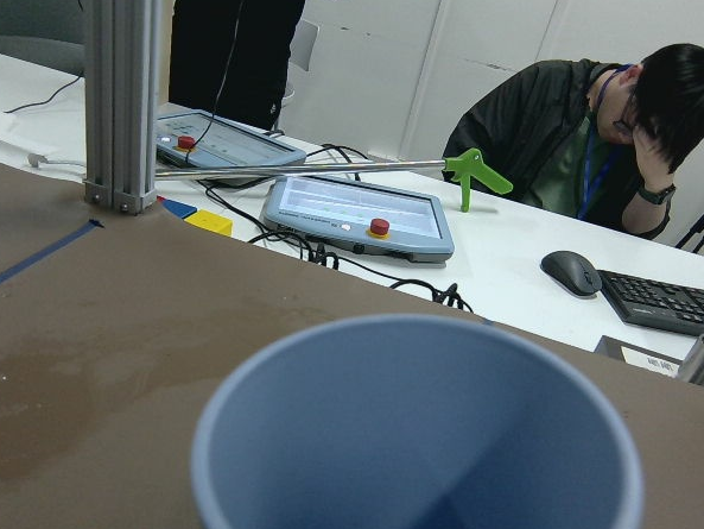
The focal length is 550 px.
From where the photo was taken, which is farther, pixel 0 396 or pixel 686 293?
pixel 686 293

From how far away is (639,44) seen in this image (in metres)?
2.031

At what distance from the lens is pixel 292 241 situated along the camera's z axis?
0.796m

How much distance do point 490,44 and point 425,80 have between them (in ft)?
0.926

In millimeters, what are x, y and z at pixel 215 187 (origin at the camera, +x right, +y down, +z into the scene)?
(-227, -128, 911)

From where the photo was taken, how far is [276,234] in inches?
31.20

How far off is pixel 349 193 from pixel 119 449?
0.667 meters

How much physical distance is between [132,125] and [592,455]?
1.612 feet

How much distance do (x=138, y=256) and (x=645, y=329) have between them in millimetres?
704

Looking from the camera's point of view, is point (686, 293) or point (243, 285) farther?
point (686, 293)

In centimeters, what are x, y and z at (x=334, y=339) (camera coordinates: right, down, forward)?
(-0.6, 2.6, 18.8)

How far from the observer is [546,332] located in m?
0.748

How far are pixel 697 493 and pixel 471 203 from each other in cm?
76.5

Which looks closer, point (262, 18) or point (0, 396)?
point (0, 396)

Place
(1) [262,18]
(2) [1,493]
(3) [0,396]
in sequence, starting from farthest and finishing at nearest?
(1) [262,18], (3) [0,396], (2) [1,493]

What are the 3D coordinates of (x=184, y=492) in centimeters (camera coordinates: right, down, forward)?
(-9.6, 13.1, 31.4)

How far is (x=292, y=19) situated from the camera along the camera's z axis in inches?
60.47

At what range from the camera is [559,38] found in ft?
6.845

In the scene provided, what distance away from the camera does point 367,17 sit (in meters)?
2.210

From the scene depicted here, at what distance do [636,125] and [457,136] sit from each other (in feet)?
1.340

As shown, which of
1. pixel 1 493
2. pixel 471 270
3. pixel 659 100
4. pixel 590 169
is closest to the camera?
pixel 1 493

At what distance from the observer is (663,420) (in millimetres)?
470

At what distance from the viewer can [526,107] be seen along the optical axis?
1.309m
